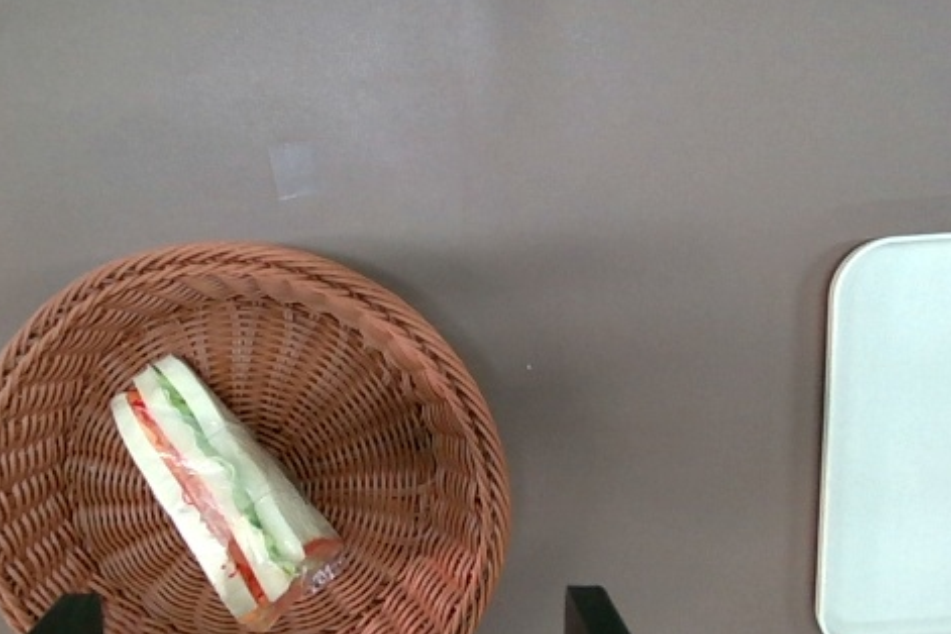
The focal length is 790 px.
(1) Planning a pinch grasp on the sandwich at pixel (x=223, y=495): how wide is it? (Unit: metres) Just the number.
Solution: 0.057
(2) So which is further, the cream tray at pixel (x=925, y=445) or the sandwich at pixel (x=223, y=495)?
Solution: cream tray
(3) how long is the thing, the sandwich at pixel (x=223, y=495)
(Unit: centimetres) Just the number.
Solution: 14.3
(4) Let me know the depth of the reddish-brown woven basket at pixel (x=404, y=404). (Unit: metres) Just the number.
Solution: 0.447
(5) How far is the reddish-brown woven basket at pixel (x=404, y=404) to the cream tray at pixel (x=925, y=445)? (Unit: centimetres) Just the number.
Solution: 31.2
